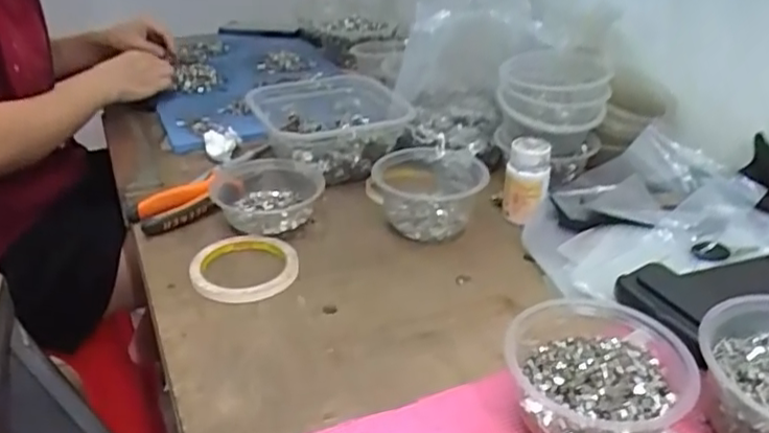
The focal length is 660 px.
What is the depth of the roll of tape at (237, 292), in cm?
61.8
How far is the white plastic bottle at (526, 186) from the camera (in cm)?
68.6
